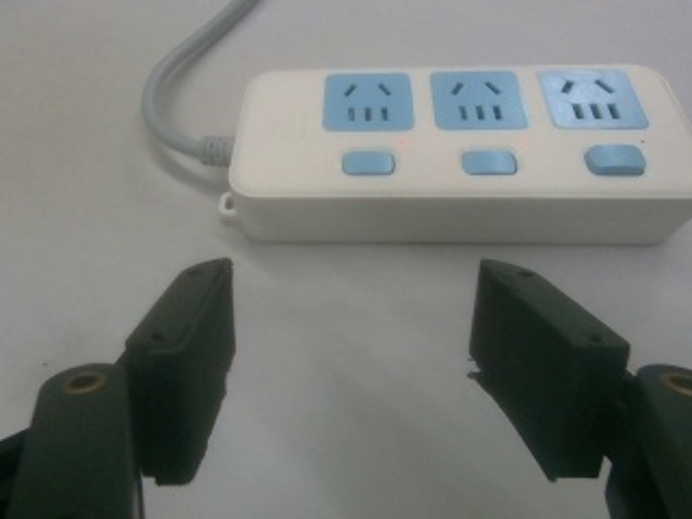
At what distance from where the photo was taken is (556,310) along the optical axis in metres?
0.082

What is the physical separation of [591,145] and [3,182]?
246 mm

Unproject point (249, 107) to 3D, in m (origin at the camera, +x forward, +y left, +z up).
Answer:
(0.185, 0.039, 0.061)

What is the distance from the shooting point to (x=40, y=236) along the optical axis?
0.617 ft

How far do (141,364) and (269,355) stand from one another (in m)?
0.095

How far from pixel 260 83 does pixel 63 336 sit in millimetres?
126

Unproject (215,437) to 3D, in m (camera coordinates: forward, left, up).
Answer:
(0.147, 0.042, -0.057)

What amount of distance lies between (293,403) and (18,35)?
27.8 cm

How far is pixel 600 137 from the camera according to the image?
174 millimetres

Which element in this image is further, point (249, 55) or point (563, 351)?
point (249, 55)

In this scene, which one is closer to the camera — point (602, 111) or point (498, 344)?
point (498, 344)

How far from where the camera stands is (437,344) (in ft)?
0.538

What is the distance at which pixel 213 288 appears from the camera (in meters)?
0.087

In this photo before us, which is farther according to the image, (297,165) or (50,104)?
(50,104)

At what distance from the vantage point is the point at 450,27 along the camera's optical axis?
0.857 feet

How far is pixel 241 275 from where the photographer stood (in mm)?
178

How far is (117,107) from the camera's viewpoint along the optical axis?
230 millimetres
